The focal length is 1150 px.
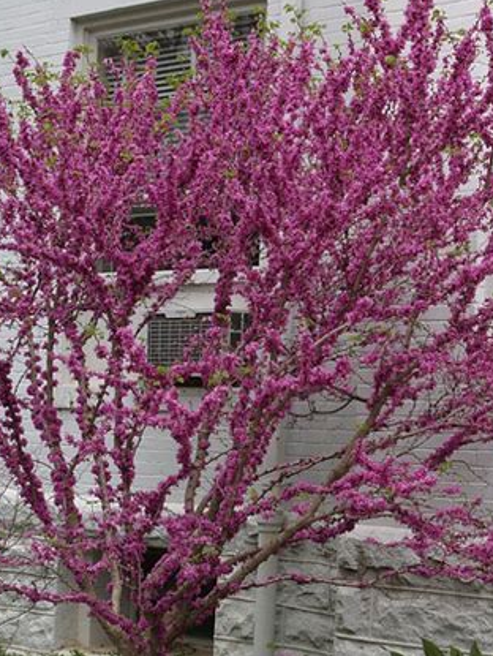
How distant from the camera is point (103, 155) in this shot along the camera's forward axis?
427 cm

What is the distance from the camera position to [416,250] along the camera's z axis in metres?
4.16

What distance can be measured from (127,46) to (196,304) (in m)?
1.89

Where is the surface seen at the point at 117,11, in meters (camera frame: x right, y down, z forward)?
(-0.82, -2.00, 7.28)

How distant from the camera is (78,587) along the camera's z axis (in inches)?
179

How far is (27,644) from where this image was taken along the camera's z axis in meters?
6.96

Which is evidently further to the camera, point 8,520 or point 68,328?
point 8,520

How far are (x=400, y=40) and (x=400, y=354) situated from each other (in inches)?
51.3

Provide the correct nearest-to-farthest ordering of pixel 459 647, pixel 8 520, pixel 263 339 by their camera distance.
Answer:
pixel 263 339, pixel 459 647, pixel 8 520

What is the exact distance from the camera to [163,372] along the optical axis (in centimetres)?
374

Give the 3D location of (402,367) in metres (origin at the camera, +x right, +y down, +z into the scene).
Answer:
(0.57, 0.14, 4.22)

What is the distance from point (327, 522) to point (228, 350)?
0.77 m

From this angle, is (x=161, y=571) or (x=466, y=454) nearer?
(x=161, y=571)

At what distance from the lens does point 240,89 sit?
4.52m

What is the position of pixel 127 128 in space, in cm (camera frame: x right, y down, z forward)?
(-48, -81, 466)

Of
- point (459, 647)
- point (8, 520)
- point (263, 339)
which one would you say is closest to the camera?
point (263, 339)

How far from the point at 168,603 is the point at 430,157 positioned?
1938mm

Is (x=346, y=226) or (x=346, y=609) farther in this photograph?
(x=346, y=609)

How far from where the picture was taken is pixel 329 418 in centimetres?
602

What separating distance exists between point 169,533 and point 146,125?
177 centimetres

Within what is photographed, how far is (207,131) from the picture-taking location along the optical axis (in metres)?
4.37

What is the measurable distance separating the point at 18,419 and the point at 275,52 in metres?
1.93

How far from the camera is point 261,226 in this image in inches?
161
